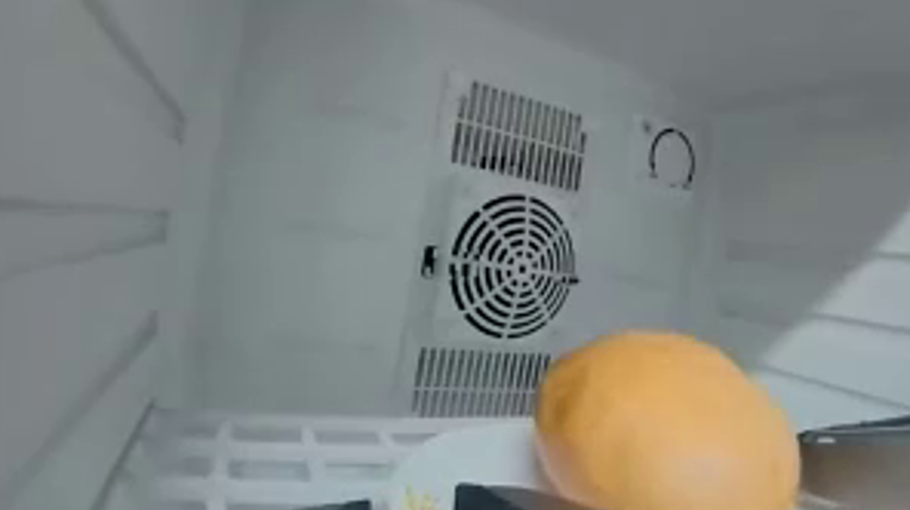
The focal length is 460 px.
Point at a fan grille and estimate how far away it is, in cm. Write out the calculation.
Pixel: (508, 268)
Edge pixels: (463, 315), (559, 220)
Size in pixels = sqrt((559 - 463)^2 + (315 - 220)^2) = 135 px
Actual size ≈ 7.7 cm
Depth = focal length * actual size / size in pixels = 460 * 7.7 / 135 = 26.2 cm
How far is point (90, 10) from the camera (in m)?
0.069
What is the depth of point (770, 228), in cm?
26.7
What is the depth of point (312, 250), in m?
0.220
